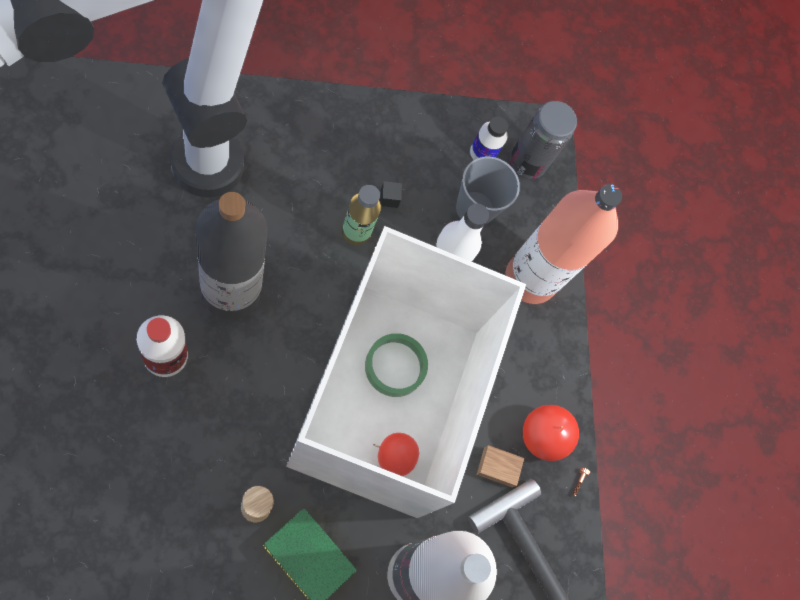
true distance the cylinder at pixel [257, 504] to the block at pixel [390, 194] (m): 0.52
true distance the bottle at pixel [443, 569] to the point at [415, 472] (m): 0.30
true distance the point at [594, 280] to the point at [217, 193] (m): 1.24
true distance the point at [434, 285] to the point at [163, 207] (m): 0.43
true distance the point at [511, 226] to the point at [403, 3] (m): 1.26
